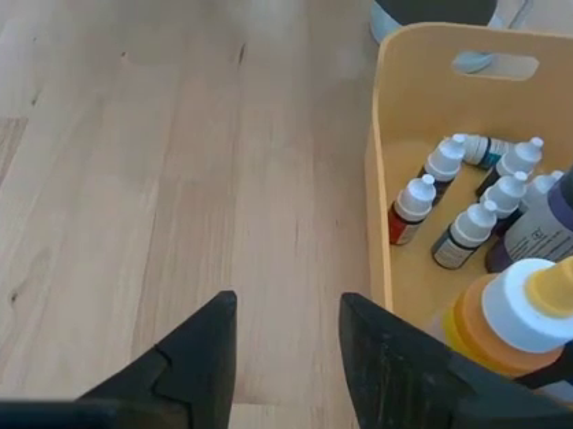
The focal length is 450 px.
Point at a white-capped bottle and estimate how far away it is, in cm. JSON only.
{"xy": [465, 235], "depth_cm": 22.2}
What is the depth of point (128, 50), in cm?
33.3
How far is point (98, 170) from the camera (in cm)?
27.1
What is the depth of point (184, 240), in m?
0.248
